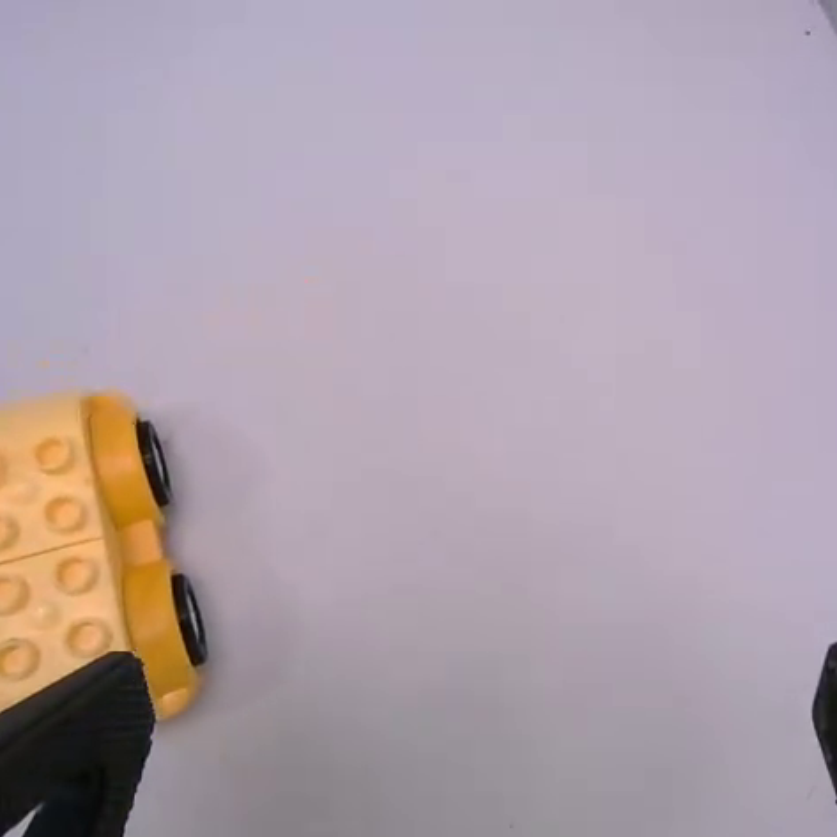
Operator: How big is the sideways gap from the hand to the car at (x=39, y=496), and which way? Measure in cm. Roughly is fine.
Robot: 11 centimeters left
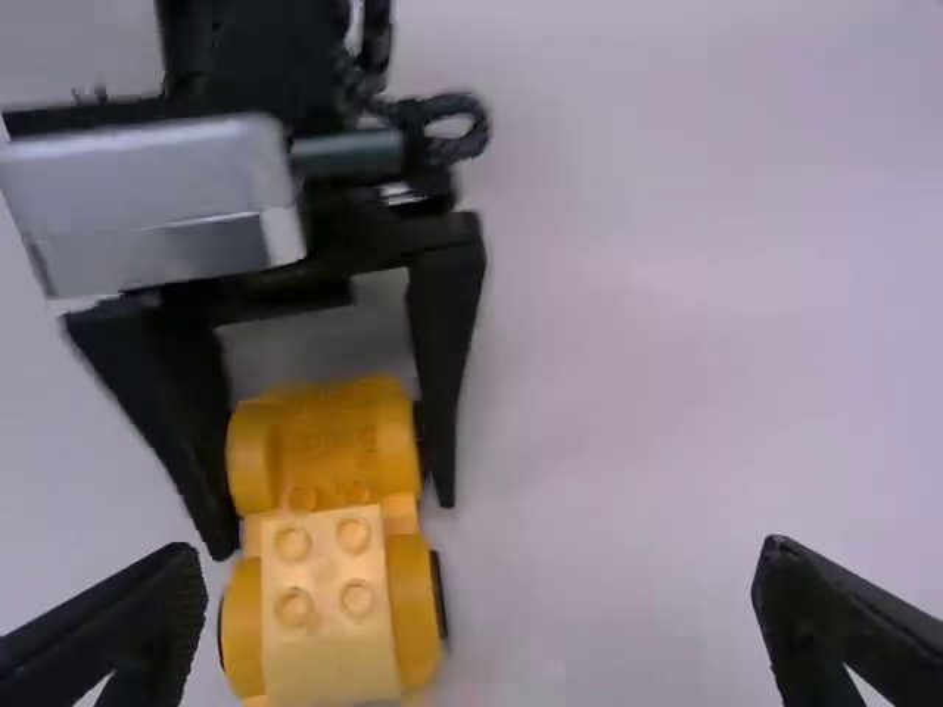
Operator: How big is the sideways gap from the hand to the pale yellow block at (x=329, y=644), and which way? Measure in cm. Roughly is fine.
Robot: 4 centimeters left
